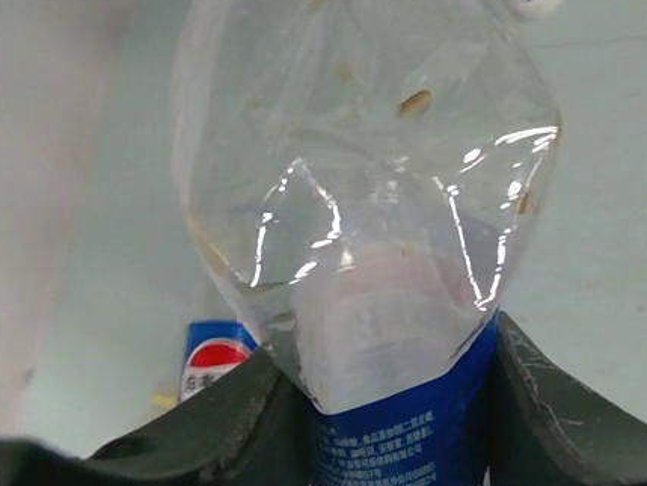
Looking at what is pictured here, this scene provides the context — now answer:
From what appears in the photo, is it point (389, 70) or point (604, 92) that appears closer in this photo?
point (389, 70)

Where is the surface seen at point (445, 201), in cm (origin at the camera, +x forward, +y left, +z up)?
(9.6, -1.9, 0.6)

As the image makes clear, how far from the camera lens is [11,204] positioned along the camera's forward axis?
2.103ft

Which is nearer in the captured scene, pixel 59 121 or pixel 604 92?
pixel 604 92

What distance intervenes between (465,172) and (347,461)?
2.07 inches

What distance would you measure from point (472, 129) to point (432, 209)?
0.54 inches

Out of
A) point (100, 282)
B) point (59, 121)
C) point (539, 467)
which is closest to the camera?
point (539, 467)

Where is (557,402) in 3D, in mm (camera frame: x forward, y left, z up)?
(87, -33, -22)

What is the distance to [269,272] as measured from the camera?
9.5 cm

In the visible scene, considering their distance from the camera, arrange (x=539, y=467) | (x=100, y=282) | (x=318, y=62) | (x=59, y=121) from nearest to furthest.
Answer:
1. (x=539, y=467)
2. (x=318, y=62)
3. (x=100, y=282)
4. (x=59, y=121)

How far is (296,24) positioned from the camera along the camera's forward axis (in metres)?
0.09

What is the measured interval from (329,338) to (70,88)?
2.078 feet

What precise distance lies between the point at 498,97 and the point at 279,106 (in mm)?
33

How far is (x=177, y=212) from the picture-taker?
1.795 feet

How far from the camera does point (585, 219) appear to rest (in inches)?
12.25

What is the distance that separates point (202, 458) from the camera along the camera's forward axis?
74mm

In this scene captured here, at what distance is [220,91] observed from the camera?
0.313 ft

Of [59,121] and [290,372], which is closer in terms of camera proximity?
[290,372]

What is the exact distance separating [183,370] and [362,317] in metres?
0.34

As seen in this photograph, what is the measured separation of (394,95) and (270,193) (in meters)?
0.02

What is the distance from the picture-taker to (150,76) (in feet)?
2.02

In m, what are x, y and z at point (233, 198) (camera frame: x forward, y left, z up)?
(0.095, 0.012, 0.006)

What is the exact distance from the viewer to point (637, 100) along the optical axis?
304 millimetres
